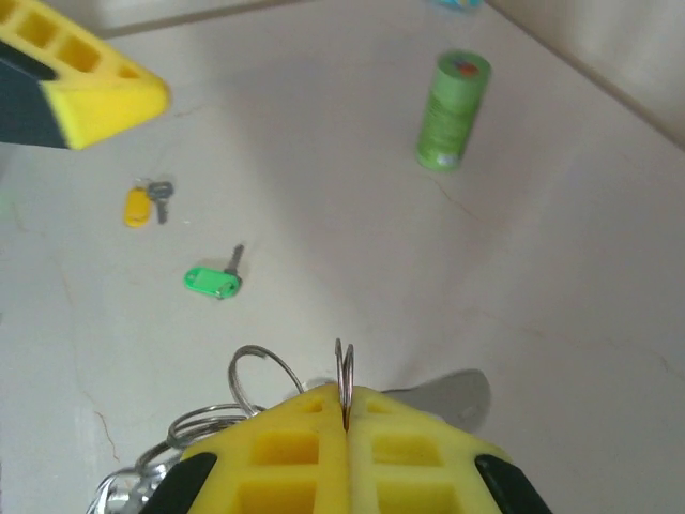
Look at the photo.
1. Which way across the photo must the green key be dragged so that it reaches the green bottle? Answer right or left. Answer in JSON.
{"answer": "right"}
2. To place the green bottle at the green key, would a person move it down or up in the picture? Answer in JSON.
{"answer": "down"}
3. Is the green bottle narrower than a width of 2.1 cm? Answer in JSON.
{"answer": false}
